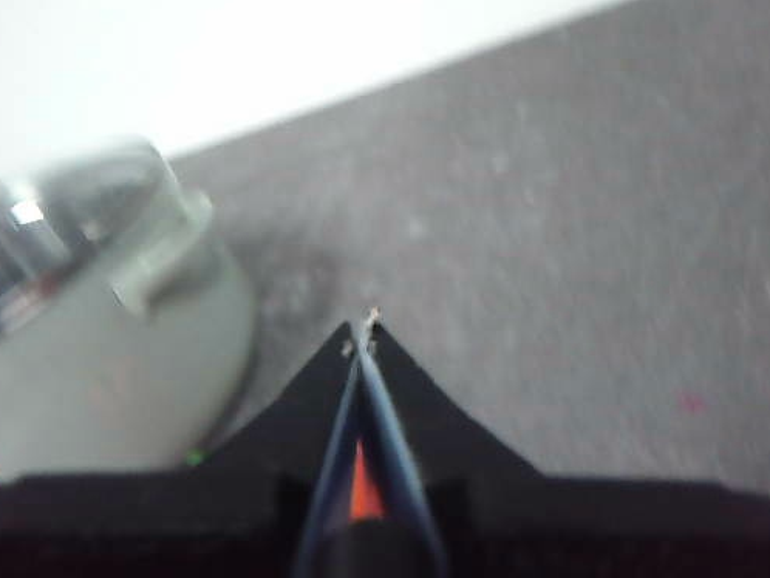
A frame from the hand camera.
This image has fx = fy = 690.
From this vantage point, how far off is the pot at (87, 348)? 33.2 cm, roughly.
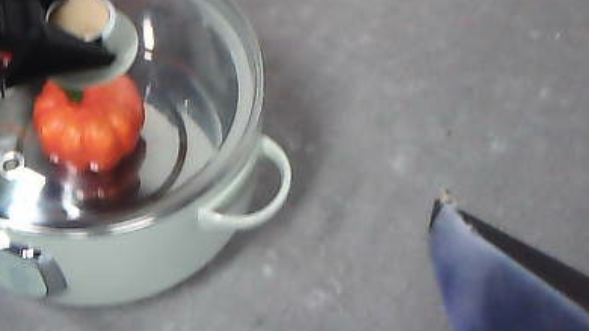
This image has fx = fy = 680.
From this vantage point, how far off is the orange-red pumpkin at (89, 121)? 48.2 cm, roughly.
